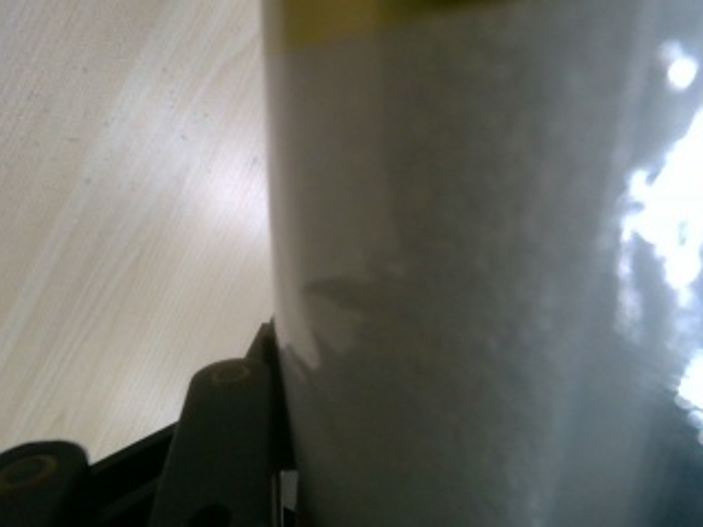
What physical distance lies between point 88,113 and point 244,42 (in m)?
0.105

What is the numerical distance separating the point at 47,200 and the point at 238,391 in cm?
16.0

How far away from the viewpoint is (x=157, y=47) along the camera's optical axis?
0.207 metres

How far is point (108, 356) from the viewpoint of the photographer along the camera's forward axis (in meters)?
0.271

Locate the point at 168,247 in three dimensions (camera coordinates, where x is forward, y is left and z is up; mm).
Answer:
(280, 104, 9)

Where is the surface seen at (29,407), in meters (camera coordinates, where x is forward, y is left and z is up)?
(0.231, 0.149, -0.067)

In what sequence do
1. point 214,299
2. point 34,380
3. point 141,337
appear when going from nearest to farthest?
point 34,380 < point 141,337 < point 214,299

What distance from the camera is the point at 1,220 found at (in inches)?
6.93

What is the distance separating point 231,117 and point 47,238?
0.125m

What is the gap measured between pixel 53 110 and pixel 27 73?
0.016 metres

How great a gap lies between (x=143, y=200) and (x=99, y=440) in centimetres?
16.1

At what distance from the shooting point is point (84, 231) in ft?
0.704

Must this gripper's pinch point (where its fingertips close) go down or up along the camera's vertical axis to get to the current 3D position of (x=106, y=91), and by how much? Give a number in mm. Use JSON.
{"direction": "up", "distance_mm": 74}

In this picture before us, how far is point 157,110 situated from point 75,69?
0.159 feet

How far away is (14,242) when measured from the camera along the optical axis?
0.606 feet

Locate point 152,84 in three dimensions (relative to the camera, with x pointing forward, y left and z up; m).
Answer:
(0.215, 0.087, 0.079)

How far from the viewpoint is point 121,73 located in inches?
7.73

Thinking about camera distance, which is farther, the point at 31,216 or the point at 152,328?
the point at 152,328

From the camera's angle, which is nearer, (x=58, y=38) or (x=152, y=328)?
(x=58, y=38)

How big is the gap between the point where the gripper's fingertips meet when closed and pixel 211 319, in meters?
0.296

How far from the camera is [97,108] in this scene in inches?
7.61

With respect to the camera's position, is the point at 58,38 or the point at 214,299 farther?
the point at 214,299

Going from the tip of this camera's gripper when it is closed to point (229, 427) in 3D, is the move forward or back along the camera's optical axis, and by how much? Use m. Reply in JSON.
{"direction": "back", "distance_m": 0.048}

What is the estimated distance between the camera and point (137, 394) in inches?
12.61

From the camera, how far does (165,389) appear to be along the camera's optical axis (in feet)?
1.167

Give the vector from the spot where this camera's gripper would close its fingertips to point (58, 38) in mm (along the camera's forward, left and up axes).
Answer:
(54, 114, 82)

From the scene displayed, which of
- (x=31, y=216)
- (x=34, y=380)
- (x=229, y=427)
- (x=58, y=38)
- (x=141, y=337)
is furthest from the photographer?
(x=141, y=337)
